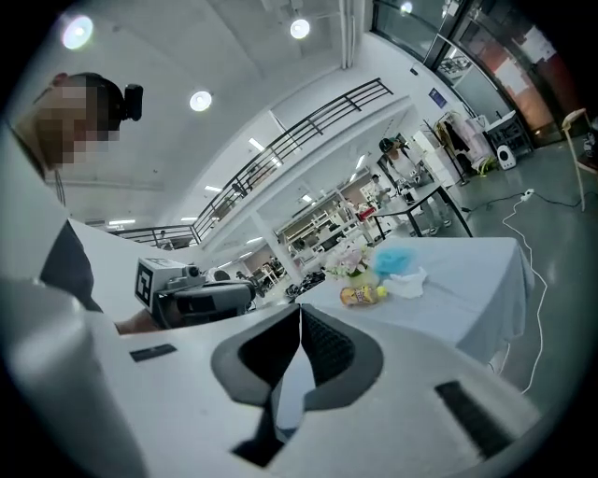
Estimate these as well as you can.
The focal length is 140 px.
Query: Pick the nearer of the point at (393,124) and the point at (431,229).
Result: The point at (431,229)
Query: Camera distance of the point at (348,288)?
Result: 0.45 meters
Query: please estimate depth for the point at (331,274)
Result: 0.51 meters
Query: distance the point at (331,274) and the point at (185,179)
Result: 6.01 meters
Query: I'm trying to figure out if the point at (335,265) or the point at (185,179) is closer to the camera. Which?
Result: The point at (335,265)
